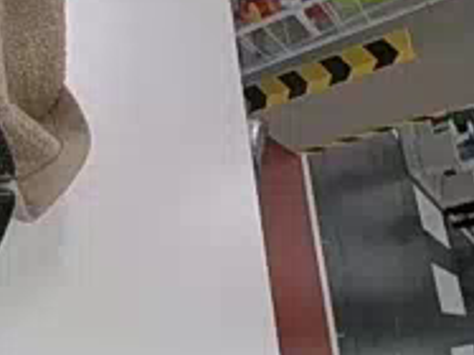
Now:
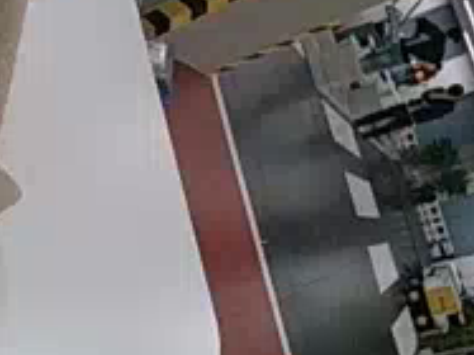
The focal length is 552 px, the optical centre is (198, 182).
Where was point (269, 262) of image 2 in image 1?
[342, 352]
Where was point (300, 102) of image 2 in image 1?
[390, 184]
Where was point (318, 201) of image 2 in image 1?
[400, 290]
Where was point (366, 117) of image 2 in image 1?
[459, 207]
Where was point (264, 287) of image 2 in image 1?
out of view
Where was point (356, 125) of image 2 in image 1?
[447, 213]
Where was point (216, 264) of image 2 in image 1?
out of view
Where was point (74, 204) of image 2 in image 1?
out of view
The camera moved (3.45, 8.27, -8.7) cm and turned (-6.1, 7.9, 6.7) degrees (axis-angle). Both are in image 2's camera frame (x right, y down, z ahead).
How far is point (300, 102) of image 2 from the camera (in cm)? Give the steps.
Same point in image 1: (390, 184)
Lens distortion: small
Corrected for the turn = (390, 184) rotated by (6.1, -7.9, -6.7) degrees = (305, 109)
Parallax in y = 109 - 102 = 7 px, too small to triangulate
Estimated depth ≈ 561.6 cm
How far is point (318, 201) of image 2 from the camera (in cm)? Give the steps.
Same point in image 1: (400, 290)
Lens distortion: small
Corrected for the turn = (400, 290) rotated by (6.1, -7.9, -6.7) degrees = (323, 208)
Parallax in y = 208 - 201 = 7 px, too small to triangulate
Estimated depth ≈ 496.7 cm
